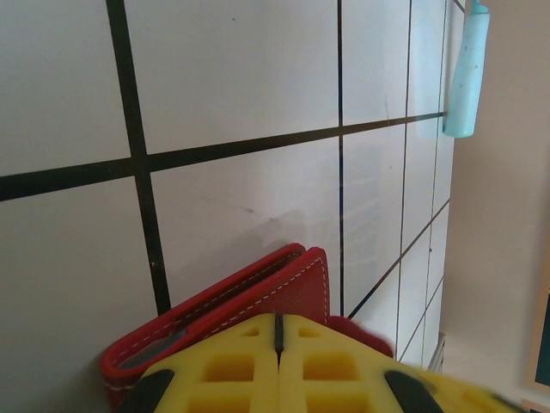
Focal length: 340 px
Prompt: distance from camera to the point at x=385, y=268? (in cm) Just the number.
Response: 22.7

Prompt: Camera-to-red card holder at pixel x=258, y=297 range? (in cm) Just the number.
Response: 9.6

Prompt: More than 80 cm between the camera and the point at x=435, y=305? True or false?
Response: False

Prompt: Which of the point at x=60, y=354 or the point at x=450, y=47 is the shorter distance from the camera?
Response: point at x=60, y=354

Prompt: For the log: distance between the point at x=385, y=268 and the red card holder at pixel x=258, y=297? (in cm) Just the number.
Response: 15.4

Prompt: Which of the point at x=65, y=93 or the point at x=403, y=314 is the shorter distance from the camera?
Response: point at x=65, y=93

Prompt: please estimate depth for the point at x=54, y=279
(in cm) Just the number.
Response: 6.4

